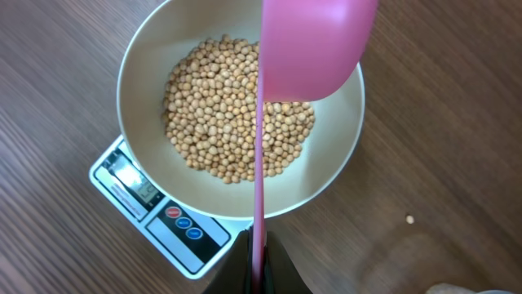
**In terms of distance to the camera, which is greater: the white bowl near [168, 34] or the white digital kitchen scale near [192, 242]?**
white digital kitchen scale

